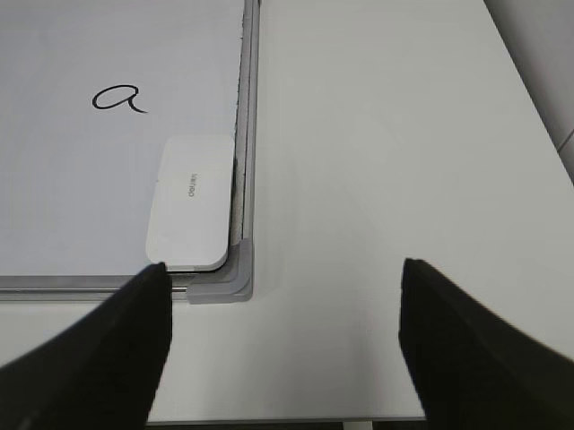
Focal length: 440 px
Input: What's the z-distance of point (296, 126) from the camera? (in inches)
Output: 18.1 inches
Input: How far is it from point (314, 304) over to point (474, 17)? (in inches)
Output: 17.5 inches
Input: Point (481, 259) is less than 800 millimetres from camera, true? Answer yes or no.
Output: yes
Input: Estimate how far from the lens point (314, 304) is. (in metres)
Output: 0.352 metres
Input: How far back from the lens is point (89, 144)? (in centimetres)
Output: 43.4 centimetres
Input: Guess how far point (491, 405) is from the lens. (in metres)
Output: 0.075 metres
